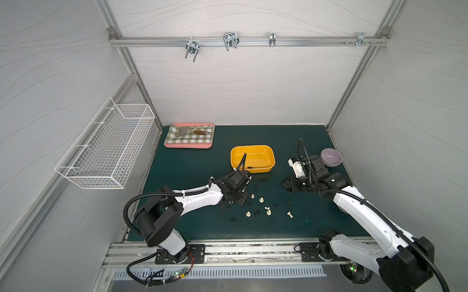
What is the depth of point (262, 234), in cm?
80.3
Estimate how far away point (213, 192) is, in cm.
58.5
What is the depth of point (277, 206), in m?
0.88
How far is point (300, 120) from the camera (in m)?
1.24
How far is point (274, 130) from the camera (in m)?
1.22
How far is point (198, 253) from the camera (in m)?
0.74
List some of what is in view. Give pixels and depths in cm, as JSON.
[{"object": "green checkered cloth", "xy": [189, 136], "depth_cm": 117.3}, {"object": "pink tray", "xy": [179, 145], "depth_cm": 112.9}, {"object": "purple bowl", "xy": [329, 157], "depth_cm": 104.9}, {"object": "wooden handled spatula", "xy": [182, 130], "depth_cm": 120.7}]
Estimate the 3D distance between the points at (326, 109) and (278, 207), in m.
0.72
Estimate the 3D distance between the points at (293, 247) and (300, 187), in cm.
29.7
